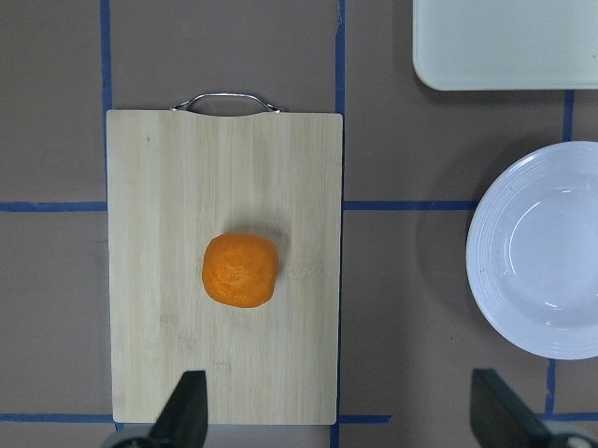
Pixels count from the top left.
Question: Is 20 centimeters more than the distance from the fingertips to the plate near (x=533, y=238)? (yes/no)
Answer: No

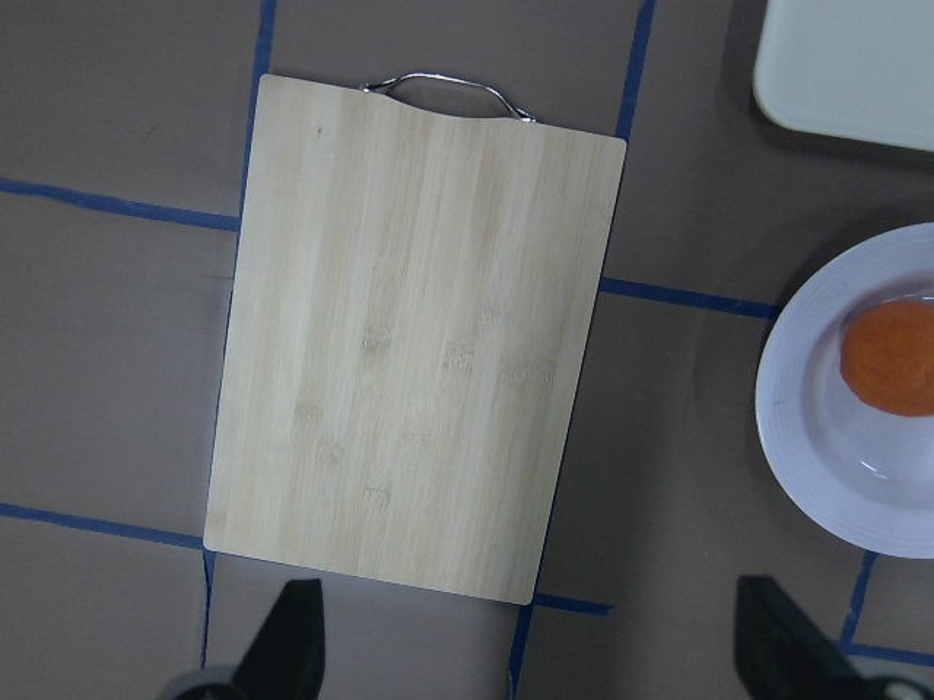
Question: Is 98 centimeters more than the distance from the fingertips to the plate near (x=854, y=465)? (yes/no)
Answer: Yes

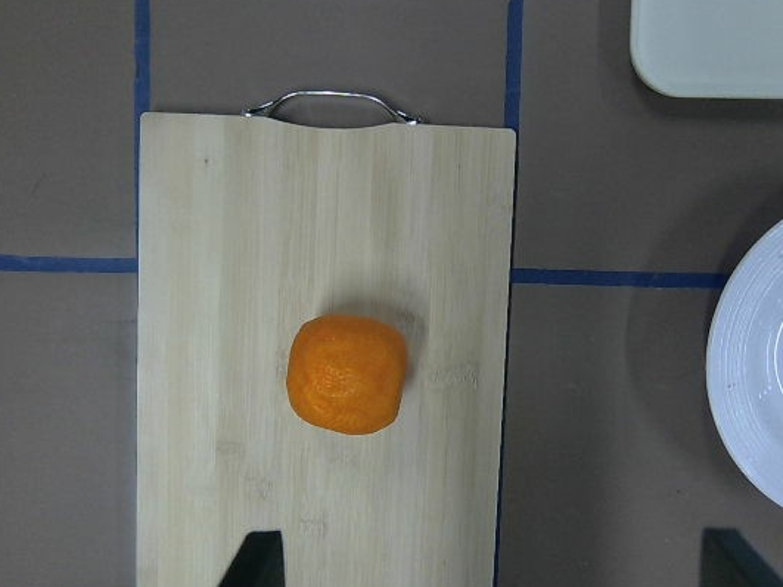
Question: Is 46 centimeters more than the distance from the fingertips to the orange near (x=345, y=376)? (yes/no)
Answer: Yes

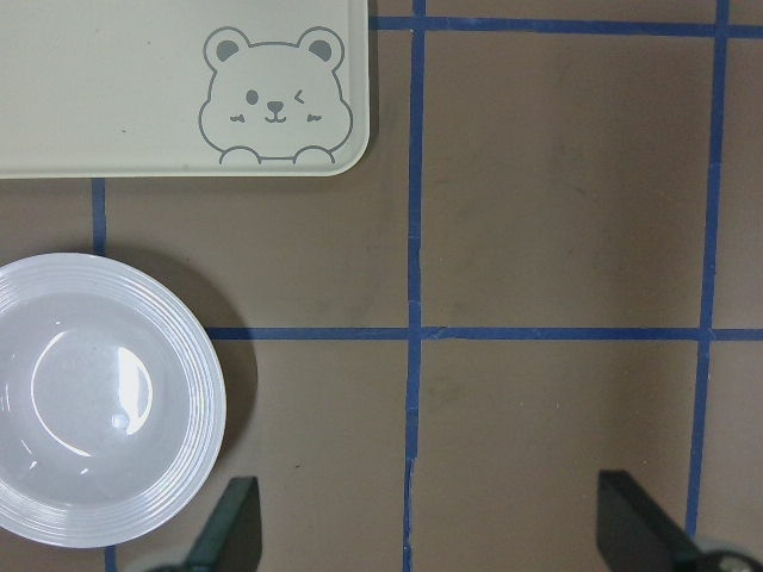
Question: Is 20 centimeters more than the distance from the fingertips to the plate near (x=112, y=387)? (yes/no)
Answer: No

